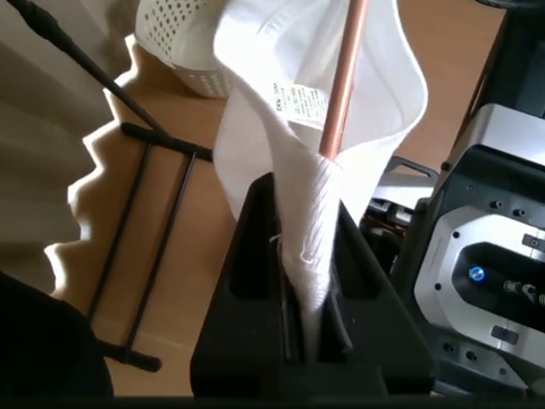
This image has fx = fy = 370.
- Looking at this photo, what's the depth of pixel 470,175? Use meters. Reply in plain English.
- 0.43 metres or so.
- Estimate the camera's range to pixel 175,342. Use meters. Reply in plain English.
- The depth is 1.28 metres.
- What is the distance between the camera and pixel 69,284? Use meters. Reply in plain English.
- Around 1.29 metres.
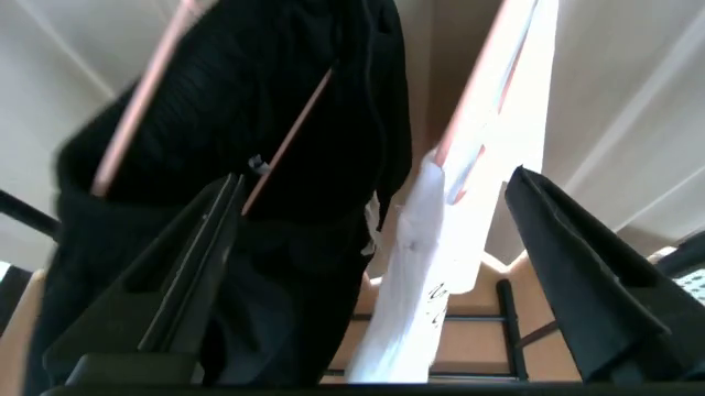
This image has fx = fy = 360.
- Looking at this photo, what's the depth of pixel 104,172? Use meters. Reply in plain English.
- 0.15 metres or so.
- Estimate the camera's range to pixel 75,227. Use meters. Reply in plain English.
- The depth is 0.14 metres.
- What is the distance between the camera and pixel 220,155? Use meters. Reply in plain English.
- Around 0.23 metres.
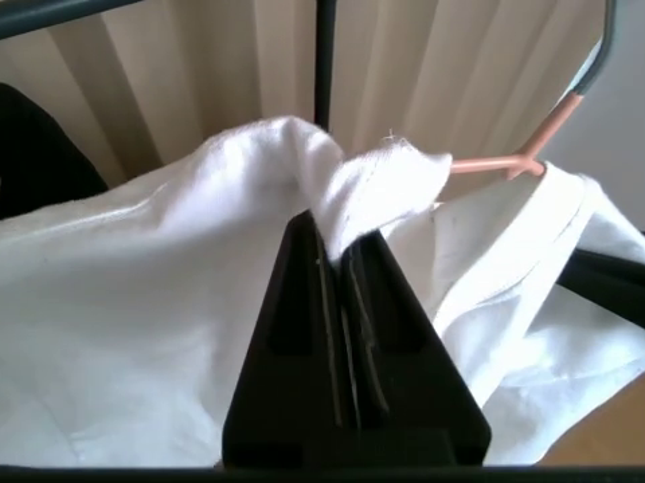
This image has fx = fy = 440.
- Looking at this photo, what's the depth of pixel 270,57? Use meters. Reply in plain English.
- 0.70 metres or so.
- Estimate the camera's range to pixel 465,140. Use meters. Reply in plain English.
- The depth is 1.09 metres.
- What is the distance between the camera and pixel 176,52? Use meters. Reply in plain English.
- Around 0.63 metres.
